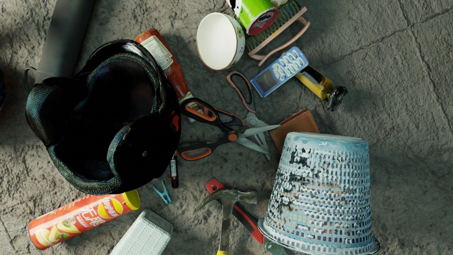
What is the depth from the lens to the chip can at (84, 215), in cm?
67.9
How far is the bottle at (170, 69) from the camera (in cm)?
67.9
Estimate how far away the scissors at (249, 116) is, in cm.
71.5
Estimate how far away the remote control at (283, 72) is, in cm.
68.5
